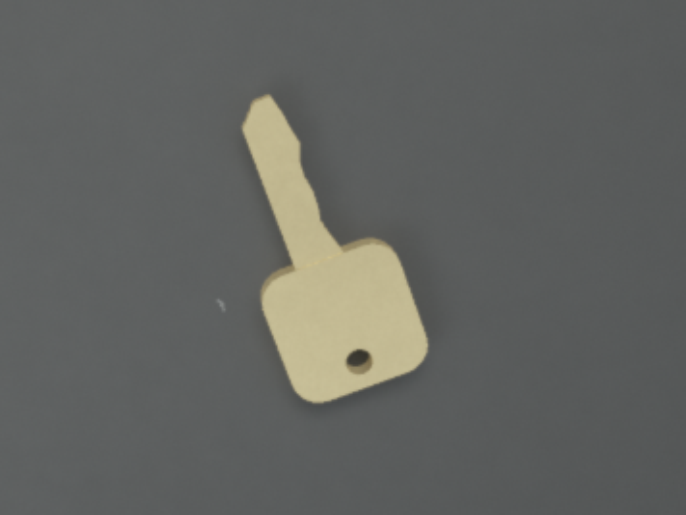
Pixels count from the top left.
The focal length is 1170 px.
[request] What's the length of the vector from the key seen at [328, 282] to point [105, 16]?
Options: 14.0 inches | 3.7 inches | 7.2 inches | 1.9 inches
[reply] 1.9 inches
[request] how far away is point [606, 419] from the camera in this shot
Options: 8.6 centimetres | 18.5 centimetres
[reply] 18.5 centimetres
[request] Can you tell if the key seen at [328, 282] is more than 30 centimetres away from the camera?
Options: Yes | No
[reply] No
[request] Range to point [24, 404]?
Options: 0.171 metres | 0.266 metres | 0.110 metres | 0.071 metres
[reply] 0.171 metres
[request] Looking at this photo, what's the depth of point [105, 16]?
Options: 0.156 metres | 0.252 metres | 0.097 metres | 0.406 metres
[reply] 0.156 metres
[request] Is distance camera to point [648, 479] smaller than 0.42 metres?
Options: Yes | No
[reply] Yes
